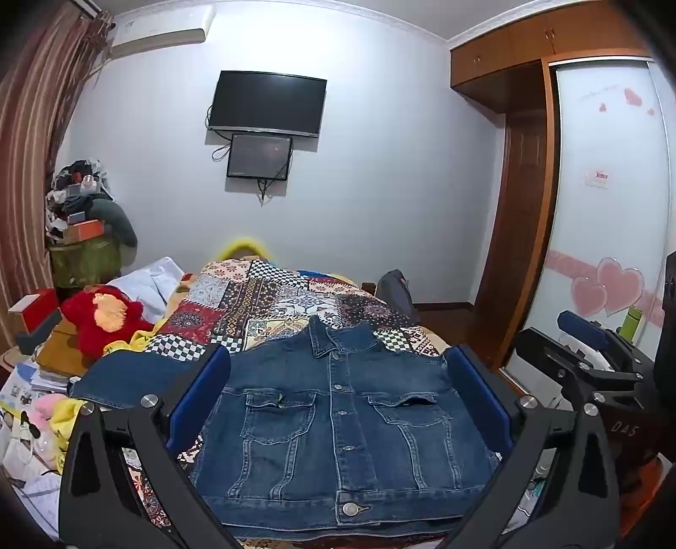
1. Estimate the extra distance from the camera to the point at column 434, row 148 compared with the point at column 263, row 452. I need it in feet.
5 ft
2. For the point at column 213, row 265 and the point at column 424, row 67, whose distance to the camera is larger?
The point at column 424, row 67
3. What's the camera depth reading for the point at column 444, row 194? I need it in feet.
7 ft
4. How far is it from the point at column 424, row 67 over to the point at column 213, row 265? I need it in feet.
7 ft
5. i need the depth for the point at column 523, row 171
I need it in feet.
6 ft
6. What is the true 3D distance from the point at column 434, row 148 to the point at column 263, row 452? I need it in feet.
7 ft
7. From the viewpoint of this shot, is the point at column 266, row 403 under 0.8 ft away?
No
